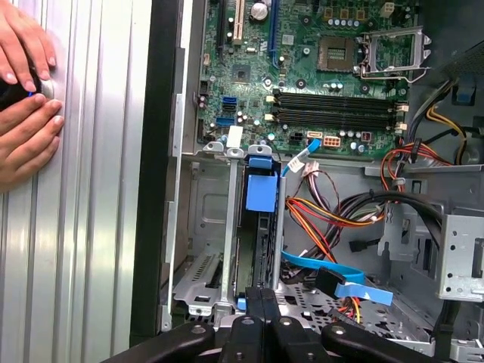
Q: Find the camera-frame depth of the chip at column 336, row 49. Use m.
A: The camera is 0.348 m from the chip at column 336, row 49.
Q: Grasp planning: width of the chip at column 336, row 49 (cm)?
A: Best guess: 3.9 cm.
